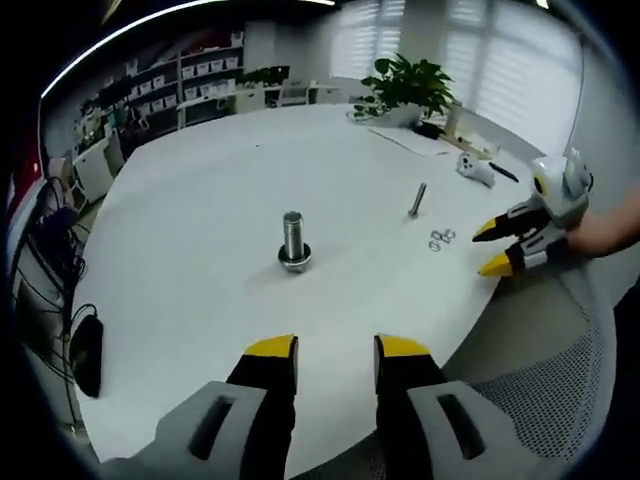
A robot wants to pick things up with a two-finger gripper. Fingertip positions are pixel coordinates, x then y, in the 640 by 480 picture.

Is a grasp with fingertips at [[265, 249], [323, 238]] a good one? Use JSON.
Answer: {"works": true}

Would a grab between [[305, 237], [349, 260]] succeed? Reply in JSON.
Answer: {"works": false, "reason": "finger_hits_object"}

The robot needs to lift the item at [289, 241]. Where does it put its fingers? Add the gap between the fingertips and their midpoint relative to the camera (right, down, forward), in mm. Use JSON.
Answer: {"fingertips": [[265, 247], [322, 238]], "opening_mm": 59, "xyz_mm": [-39, -1, 215]}

